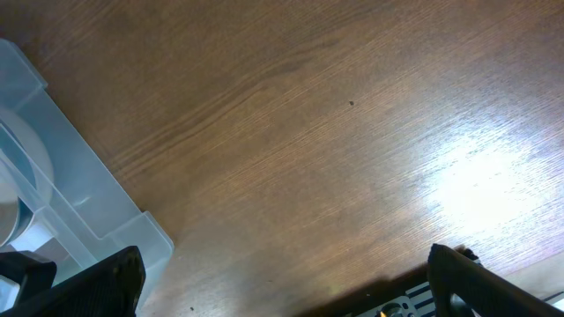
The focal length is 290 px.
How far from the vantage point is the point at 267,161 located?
14.54 inches

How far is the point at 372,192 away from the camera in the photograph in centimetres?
37.0

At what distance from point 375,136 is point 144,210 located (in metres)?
0.326

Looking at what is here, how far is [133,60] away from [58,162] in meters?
0.178

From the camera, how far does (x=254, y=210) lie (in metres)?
0.387

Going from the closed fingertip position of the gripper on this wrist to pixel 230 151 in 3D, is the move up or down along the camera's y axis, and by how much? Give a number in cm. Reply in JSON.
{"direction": "up", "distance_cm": 4.3}

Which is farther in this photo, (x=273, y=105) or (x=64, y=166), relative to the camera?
(x=64, y=166)

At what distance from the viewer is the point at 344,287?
0.404 m

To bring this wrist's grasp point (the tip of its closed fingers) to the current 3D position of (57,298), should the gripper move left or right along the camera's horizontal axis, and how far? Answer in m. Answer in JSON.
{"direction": "left", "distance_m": 0.050}

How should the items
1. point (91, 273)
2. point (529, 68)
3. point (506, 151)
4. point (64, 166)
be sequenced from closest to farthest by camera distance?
point (91, 273)
point (529, 68)
point (506, 151)
point (64, 166)

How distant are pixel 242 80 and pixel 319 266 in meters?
0.271

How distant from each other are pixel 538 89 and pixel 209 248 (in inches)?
18.00

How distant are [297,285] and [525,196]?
0.319 m

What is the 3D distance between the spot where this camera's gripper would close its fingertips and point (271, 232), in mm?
306

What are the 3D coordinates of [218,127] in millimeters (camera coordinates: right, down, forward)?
(-78, -38, 363)

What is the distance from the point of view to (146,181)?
0.387 meters

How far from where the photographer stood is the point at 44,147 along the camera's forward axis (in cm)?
37.8

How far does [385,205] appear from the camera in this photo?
1.223 ft

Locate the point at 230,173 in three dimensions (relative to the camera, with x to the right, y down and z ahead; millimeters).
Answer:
(-64, 22, 377)

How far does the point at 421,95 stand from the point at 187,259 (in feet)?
1.251

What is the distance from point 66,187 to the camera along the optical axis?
395 millimetres

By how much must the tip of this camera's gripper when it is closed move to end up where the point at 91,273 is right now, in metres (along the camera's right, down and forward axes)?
(-0.050, -0.004, -0.020)

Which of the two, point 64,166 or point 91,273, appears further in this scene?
point 64,166

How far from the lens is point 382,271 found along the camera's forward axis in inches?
15.55

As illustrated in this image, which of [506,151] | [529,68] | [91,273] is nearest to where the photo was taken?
[91,273]

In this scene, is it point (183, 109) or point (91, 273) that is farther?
point (183, 109)

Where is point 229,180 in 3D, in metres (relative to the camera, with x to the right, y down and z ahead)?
(-0.066, 0.030, 0.379)
